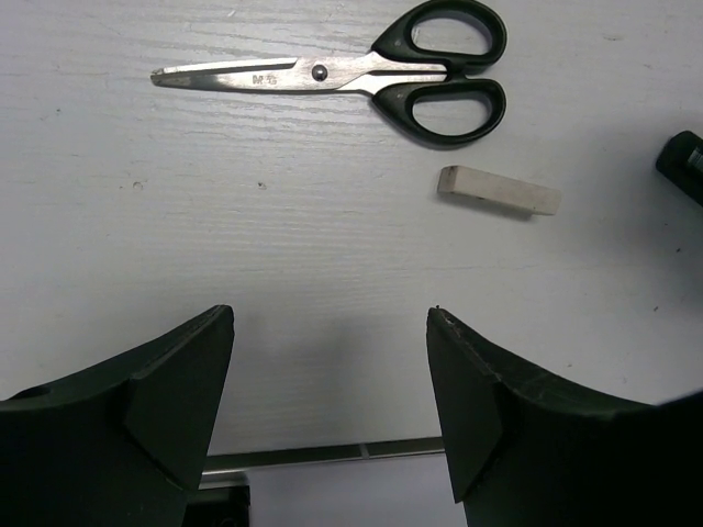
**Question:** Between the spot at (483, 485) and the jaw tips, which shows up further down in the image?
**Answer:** the spot at (483, 485)

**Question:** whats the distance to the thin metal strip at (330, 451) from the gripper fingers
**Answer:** roughly 11.1 centimeters

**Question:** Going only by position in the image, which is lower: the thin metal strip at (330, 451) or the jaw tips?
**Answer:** the thin metal strip at (330, 451)

